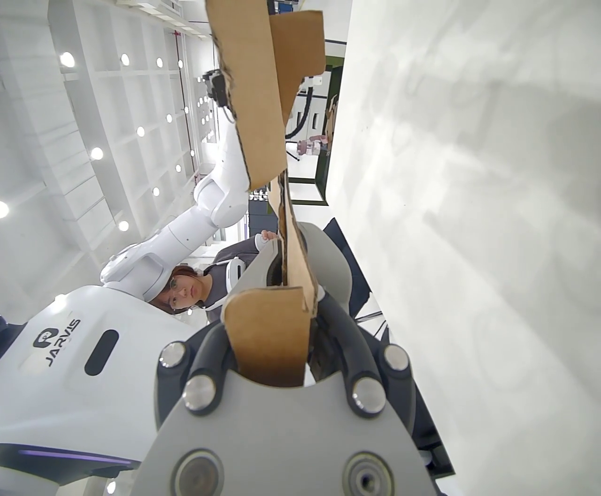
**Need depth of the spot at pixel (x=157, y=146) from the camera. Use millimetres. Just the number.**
5699

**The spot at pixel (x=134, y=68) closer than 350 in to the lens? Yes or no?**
Yes

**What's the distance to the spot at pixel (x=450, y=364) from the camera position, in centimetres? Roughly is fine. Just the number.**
23

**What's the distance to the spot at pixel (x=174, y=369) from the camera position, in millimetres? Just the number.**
65

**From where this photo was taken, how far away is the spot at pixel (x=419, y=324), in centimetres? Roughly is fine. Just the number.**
28

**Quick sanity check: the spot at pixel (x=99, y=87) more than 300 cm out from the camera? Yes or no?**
Yes

